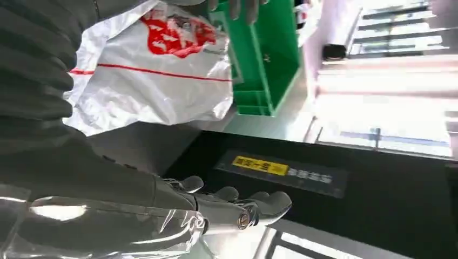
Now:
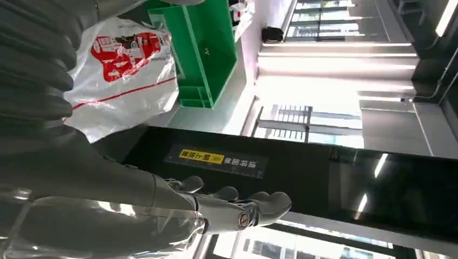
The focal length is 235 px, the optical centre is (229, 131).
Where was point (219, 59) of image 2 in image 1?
[280, 65]
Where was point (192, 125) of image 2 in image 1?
[249, 133]
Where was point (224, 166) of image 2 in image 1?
[289, 179]
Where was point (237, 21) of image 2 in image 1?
[302, 24]
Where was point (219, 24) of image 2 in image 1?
[282, 26]
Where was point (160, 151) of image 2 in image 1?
[212, 157]
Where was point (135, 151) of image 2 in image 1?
[185, 155]
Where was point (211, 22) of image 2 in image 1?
[273, 26]
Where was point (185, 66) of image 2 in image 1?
[244, 69]
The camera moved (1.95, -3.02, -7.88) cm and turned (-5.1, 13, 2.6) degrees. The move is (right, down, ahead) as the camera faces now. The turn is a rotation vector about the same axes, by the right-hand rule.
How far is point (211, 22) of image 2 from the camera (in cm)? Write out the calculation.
Same point in image 1: (273, 26)
Lens distortion: small
Corrected for the turn = (273, 26) rotated by (5.1, -13, -2.6) degrees = (214, 1)
Disparity in y = 1 − 22 = -21 px
Pixels from centre = 1 − 131 = -130 px
Depth = (focal length × move down − pixels from centre × move ahead) / disparity = (235 × (-3.02) − (-130) × (-7.88)) / (-21) = (-709.7 − 1024.4) / (-21) = -1734.1 / (-21) = 82.6 cm
